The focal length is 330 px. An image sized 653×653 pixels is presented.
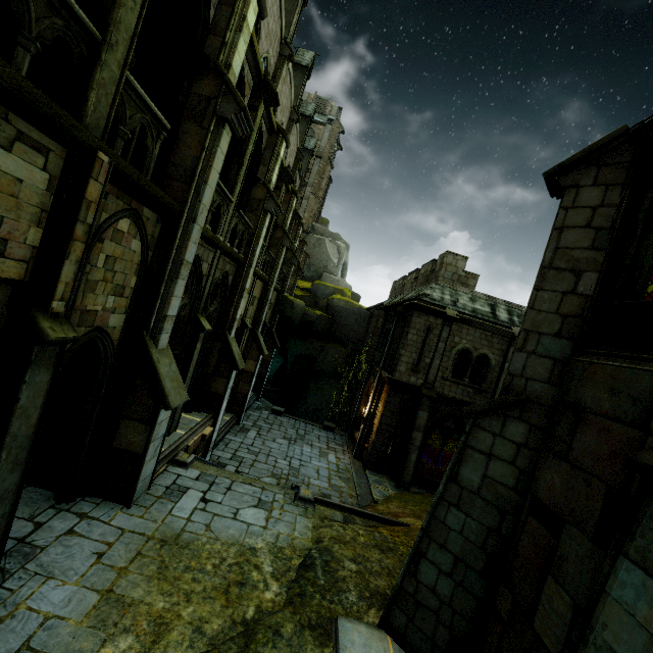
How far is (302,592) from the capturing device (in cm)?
635

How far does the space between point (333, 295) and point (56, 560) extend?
28.3 m

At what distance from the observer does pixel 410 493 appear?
1675cm

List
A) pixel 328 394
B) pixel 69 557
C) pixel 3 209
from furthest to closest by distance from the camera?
pixel 328 394 → pixel 69 557 → pixel 3 209

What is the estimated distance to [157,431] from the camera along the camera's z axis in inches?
297

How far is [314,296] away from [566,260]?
28.5m

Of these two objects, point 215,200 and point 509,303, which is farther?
point 509,303

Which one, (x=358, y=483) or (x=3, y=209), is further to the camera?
(x=358, y=483)

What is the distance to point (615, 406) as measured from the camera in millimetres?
3939

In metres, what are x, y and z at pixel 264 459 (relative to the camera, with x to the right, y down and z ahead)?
(-3.05, 6.57, 16.11)

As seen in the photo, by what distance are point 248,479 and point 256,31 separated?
780 inches

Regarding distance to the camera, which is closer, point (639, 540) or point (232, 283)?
point (639, 540)

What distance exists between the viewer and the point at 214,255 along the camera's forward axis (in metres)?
10.4

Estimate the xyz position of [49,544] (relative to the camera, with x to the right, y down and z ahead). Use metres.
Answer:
(-4.96, 3.90, 5.84)

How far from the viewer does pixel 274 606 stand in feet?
19.6

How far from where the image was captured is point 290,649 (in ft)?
17.0

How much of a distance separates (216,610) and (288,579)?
5.23 feet

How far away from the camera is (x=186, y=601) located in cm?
557

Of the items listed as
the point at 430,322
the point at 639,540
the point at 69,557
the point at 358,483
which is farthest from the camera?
the point at 430,322

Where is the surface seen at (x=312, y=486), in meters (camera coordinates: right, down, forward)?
(-0.63, 7.32, 14.97)

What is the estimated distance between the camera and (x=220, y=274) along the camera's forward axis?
1149cm

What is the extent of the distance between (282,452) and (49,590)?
42.2 feet

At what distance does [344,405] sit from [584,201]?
949 inches
